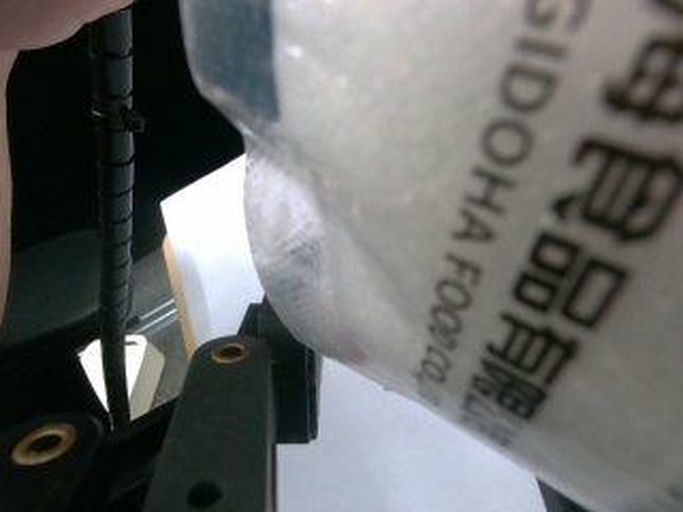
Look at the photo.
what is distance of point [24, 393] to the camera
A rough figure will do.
Close to 10 inches.
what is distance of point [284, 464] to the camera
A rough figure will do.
Close to 9 inches.
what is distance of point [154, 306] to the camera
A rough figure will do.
Close to 52 inches.
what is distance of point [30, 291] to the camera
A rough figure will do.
Close to 11 inches.
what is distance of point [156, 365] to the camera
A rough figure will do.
Close to 46 inches.
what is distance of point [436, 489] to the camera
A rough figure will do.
Close to 8 inches.
